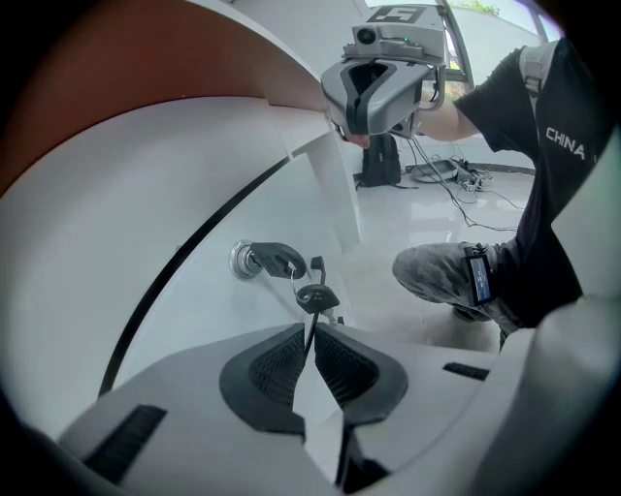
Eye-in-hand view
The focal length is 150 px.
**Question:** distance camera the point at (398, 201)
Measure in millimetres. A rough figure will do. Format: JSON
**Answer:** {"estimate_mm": 1081}

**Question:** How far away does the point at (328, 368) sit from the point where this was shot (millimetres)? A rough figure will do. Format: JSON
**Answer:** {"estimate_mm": 79}

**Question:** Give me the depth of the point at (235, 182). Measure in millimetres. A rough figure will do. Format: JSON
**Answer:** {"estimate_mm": 114}

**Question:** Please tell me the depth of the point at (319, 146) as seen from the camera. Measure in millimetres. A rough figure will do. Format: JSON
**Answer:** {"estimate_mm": 572}

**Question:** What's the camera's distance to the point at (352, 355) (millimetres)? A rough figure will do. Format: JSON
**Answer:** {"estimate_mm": 62}

